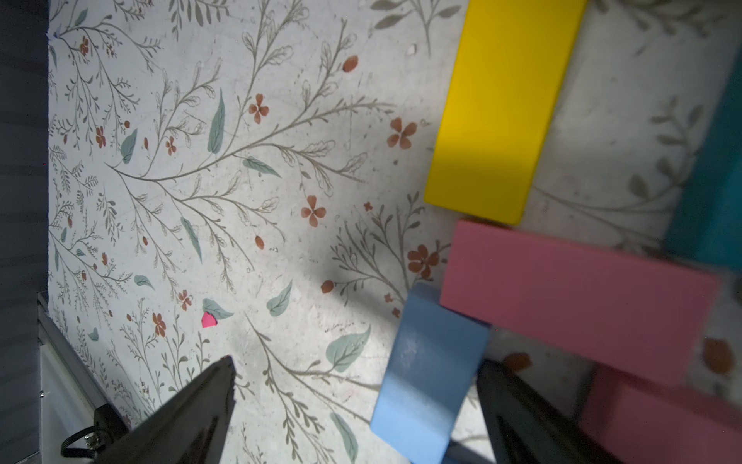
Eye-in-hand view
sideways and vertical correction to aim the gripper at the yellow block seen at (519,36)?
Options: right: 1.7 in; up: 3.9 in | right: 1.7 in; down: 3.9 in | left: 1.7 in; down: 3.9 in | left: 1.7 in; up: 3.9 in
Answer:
right: 1.7 in; up: 3.9 in
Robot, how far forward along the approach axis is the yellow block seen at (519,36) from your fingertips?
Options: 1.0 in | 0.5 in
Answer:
1.0 in
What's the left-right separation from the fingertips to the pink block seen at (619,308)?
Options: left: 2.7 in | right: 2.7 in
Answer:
right: 2.7 in
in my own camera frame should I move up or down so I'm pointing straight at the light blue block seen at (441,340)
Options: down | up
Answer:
up
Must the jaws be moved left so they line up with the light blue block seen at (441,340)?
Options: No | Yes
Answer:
No
